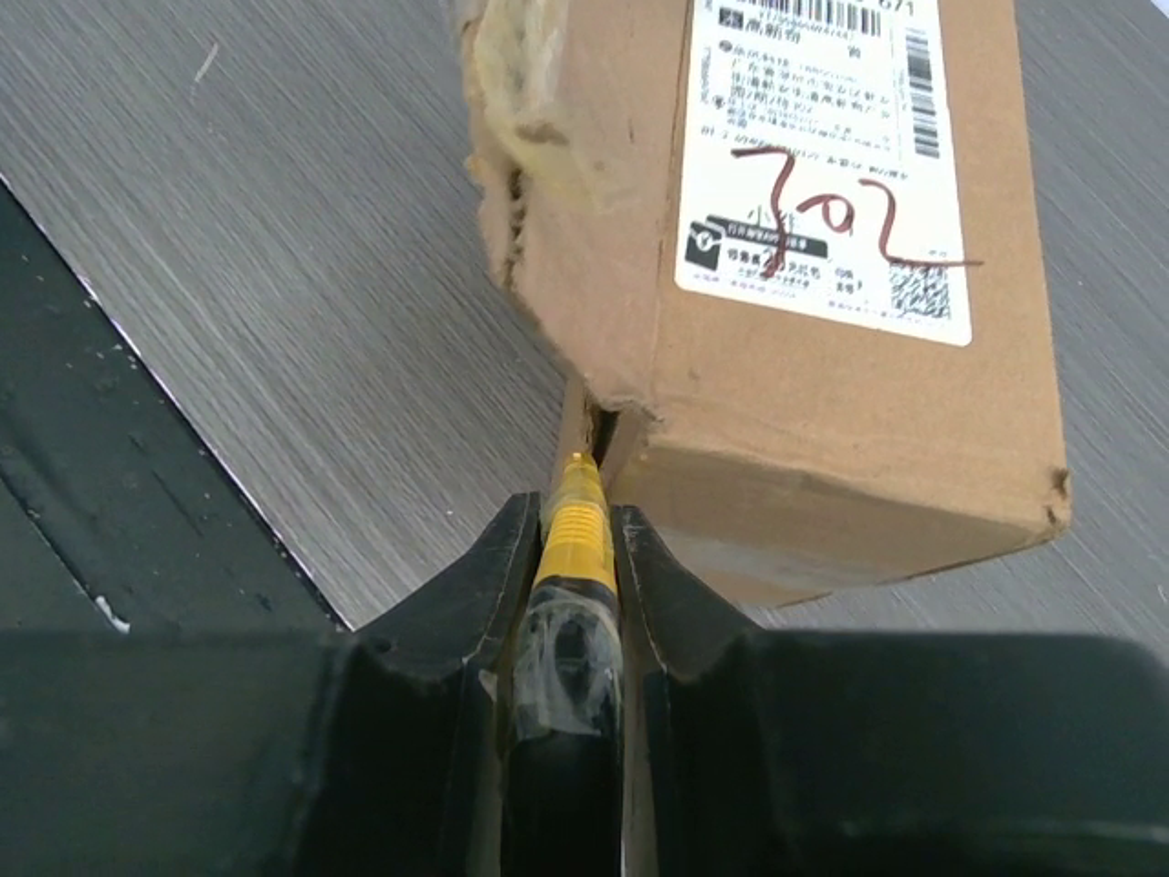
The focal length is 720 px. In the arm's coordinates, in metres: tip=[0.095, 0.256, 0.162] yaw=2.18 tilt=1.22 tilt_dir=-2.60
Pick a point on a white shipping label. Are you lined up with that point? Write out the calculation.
White shipping label: at (817, 211)
Where the gripper would land if it went straight down: (573, 524)
Gap right in the picture ≈ 0.058 m
Gap up in the picture ≈ 0.079 m
Picture right, in the arm's axes = (cos(yaw), sin(yaw)) = (cos(2.18), sin(2.18)) = (-0.572, 0.820)
Picture up, in the arm's axes = (-sin(yaw), cos(yaw)) = (-0.820, -0.572)
Move = gap right · picture right + gap up · picture up = 0.058 · (-0.572, 0.820) + 0.079 · (-0.820, -0.572) = (-0.098, 0.002) m
Goal = tip + move = (0.095, 0.256) + (-0.098, 0.002) = (-0.003, 0.258) m
Length of the move = √((-0.098)² + 0.002²) = 0.098 m
Lined up (within 0.02 m)? 0.098 ≥ 0.02, so no
